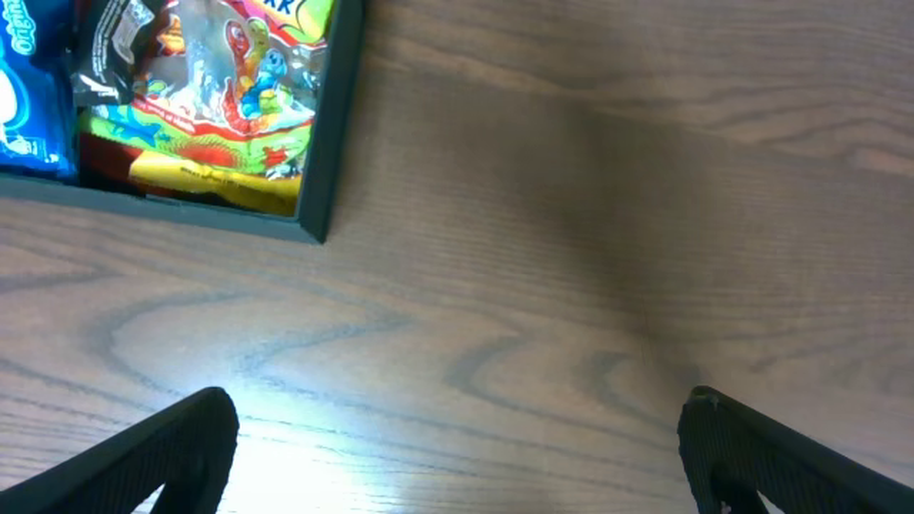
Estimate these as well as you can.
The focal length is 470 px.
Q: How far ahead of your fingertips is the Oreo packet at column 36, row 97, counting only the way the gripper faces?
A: approx. 0.169 m
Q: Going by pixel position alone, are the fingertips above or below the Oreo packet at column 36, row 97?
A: below
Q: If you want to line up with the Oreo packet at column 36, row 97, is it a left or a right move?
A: left
